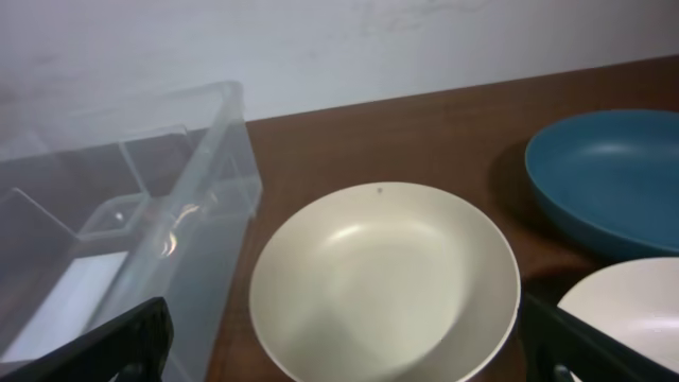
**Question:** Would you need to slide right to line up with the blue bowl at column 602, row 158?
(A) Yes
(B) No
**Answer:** (A)

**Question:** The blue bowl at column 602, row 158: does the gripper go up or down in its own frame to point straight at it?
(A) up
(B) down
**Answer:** (B)

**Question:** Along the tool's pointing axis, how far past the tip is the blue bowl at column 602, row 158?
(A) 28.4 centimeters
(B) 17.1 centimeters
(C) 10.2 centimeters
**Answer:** (A)

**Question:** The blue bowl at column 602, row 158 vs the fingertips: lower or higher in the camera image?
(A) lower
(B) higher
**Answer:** (B)

